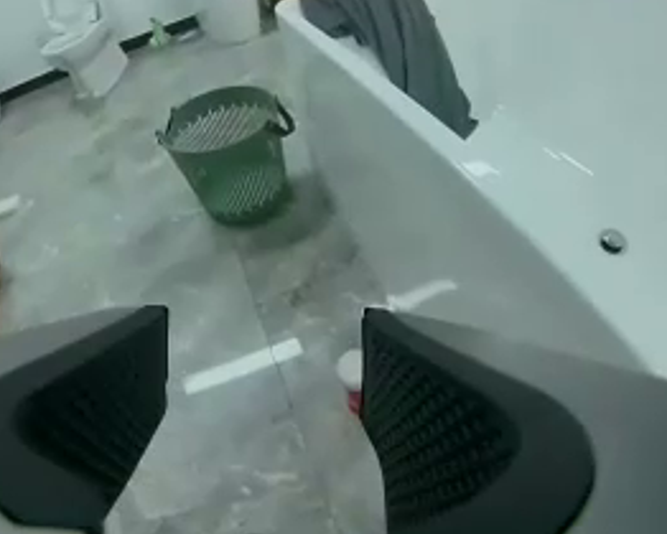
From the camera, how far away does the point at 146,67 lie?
6.462ft

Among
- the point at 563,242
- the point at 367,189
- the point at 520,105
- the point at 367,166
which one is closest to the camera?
the point at 563,242

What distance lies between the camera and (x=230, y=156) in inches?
35.06

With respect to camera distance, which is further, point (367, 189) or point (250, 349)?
point (250, 349)

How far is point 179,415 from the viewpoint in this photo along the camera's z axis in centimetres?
82.5

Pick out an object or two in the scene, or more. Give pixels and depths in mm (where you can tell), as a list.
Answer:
- tub wall (472,174): 360 mm
- bottle (352,380)

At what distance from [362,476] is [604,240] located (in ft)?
2.218

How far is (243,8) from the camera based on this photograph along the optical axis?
1806 mm

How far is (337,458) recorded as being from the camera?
2.478 ft

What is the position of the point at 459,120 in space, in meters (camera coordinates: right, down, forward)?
(0.363, -0.385, 1.013)

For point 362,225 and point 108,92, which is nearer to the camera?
point 362,225

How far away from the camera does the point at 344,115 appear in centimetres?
62.2

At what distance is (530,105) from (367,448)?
0.919m

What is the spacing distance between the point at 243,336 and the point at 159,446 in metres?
0.299

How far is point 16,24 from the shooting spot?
1.689m

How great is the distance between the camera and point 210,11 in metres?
1.821

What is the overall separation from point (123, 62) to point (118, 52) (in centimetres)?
7.6

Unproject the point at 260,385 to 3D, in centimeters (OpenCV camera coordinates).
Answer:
(-14.8, 25.8, 85.4)
